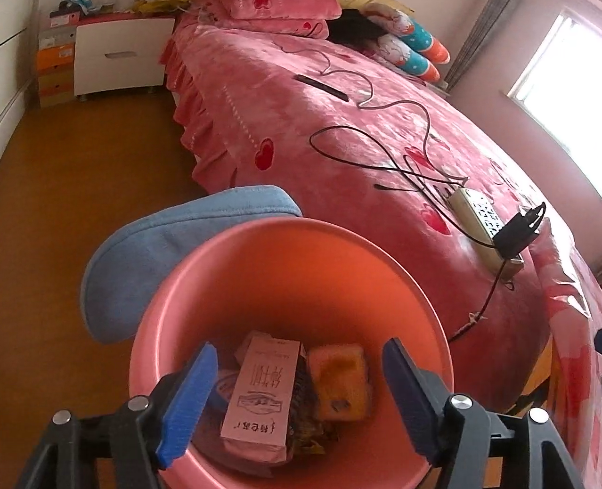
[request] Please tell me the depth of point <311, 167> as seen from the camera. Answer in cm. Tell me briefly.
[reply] The estimated depth of point <311, 167> from the camera is 41.1cm.
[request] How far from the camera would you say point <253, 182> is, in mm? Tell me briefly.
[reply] The estimated depth of point <253, 182> from the camera is 510mm.
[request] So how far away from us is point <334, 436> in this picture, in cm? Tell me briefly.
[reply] From the viewpoint of this photo, point <334, 436> is 24.6cm away.
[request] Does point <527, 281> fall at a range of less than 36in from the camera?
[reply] Yes.
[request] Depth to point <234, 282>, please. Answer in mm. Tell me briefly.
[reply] Relative to the camera, point <234, 282> sits at a depth of 220mm.
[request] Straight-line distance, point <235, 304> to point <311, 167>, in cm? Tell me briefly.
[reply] The segment joining point <235, 304> and point <311, 167> has a length of 24.3cm.
